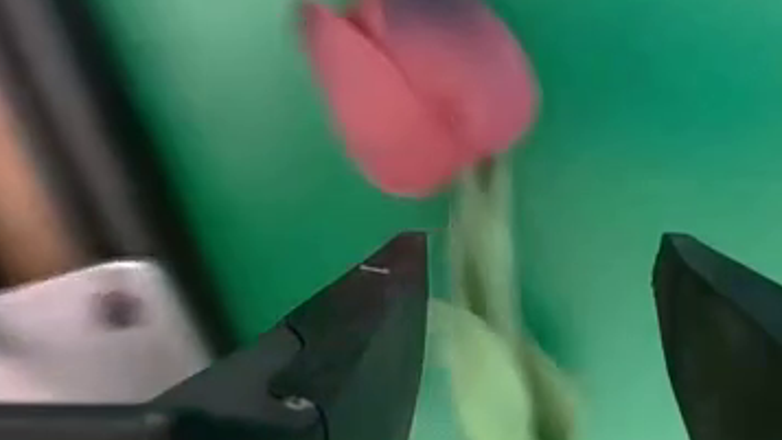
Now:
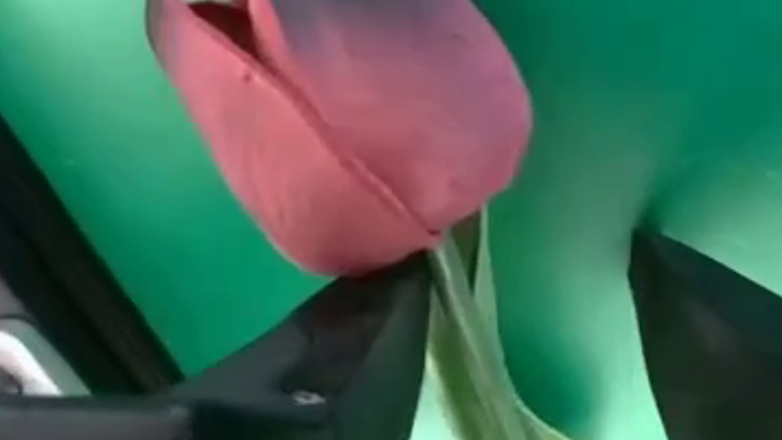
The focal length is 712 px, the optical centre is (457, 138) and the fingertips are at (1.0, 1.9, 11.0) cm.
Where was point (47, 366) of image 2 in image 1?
[166, 295]
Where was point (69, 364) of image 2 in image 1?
[185, 293]
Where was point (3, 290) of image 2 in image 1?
[140, 232]
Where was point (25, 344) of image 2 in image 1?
[150, 277]
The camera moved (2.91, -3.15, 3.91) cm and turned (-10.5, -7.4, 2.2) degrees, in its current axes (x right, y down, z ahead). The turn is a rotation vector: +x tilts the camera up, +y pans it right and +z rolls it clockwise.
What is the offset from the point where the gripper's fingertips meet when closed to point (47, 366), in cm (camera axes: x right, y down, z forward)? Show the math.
Same point in image 1: (166, 295)
Lens distortion: small
With the camera's turn undone = (166, 295) rotated by (10.5, 7.4, -2.2) degrees = (277, 167)
Disparity in x = 277 − 47 = 230 px
Pixels from centre = 277 − 457 = -180 px
Depth = (focal length × move right − pixels from centre × move ahead) / disparity = (712 × 2.91 − (-180) × 3.91) / 230 = (2071.92 − (-703.8)) / 230 = 2775.72 / 230 = 12.1 cm
Right of the camera = (x − centre x) × depth / focal length = (47 − 457) × 12.1 / 712 = -7.0 cm
Down from the camera = (y − centre y) × depth / focal length = (366 − 138) × 12.1 / 712 = 3.9 cm
Offset = (right, down, depth) − fingertips = (-7.0, 3.9, 12.1) − (1.0, 1.9, 11.0) = (-8.0, 2.0, 1.1) cm
Between the fingers? no
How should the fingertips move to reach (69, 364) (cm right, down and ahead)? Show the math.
Same point in image 1: (185, 293)
Lens distortion: small
With the camera's turn undone = (185, 293) rotated by (10.5, 7.4, -2.2) degrees = (294, 165)
Disparity in x = 294 − 69 = 225 px
Pixels from centre = 294 − 457 = -163 px
Depth = (focal length × move right − pixels from centre × move ahead) / disparity = (712 × 2.91 − (-163) × 3.91) / 225 = (2071.92 − (-637.33)) / 225 = 2709.25 / 225 = 12.0 cm
Right of the camera = (x − centre x) × depth / focal length = (69 − 457) × 12.0 / 712 = -6.5 cm
Down from the camera = (y − centre y) × depth / focal length = (364 − 138) × 12.0 / 712 = 3.8 cm
Offset = (right, down, depth) − fingertips = (-6.5, 3.8, 12.0) − (1.0, 1.9, 11.0) = (-7.5, 1.9, 1.0) cm
Between the fingers? no
